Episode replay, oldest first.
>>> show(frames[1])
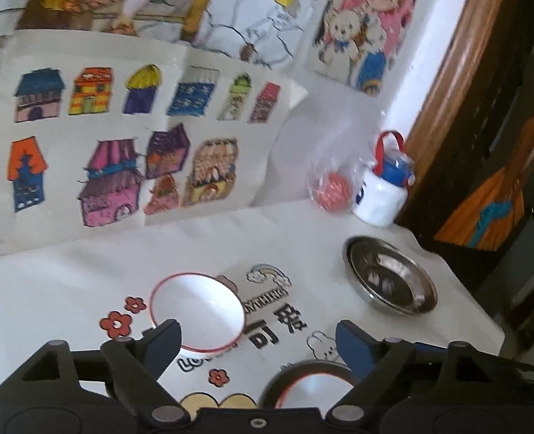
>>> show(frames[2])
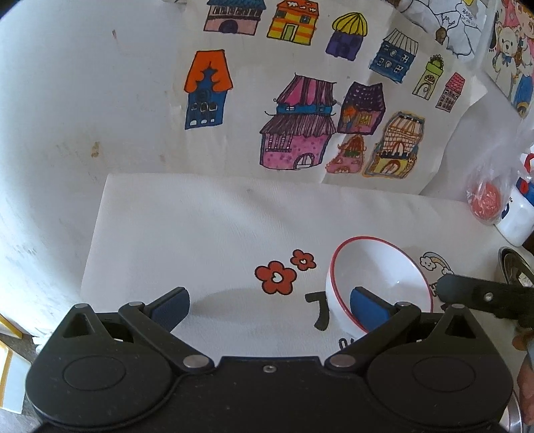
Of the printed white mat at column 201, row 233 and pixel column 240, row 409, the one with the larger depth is the printed white mat at column 201, row 233.
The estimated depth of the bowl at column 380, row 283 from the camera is 0.184 meters.
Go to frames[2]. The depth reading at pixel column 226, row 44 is 0.168 meters.
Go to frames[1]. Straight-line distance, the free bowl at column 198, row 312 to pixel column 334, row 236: 0.308 meters.
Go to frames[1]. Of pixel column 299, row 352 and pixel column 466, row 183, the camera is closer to pixel column 299, row 352.
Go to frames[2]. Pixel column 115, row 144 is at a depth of 0.209 meters.
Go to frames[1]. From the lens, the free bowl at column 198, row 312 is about 0.282 meters away.
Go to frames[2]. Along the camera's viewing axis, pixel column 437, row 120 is 0.261 meters out.
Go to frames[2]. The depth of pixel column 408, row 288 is 0.172 meters.
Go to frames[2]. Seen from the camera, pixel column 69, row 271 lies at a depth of 0.321 meters.
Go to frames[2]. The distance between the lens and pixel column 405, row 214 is 0.297 meters.
